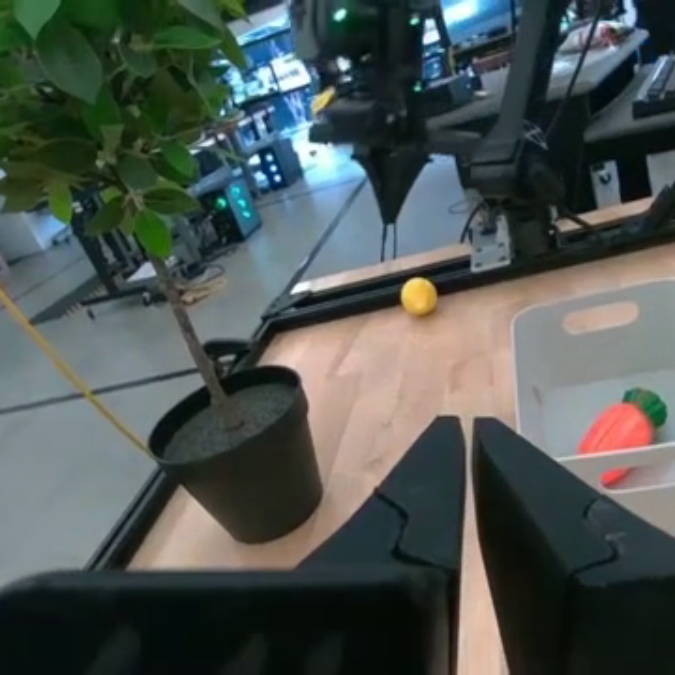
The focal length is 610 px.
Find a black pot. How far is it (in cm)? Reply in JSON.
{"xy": [254, 484], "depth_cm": 42.4}
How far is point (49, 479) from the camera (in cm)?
246.1
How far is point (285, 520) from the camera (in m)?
0.46
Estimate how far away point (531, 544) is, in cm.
7.1
